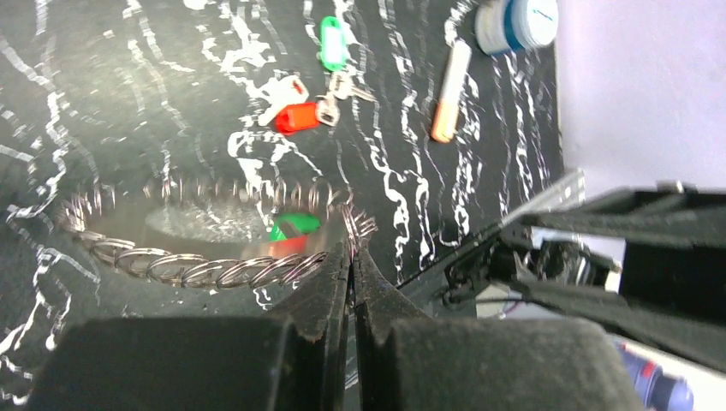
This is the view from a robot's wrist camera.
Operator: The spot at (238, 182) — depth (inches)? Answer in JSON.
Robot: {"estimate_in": 12.1}
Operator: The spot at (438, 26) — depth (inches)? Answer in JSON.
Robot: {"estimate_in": 16.5}
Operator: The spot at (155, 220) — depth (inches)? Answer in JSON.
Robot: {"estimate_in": 10.9}
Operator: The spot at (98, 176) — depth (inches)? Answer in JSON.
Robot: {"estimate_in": 9.7}
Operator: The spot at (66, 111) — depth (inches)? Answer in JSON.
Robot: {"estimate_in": 9.2}
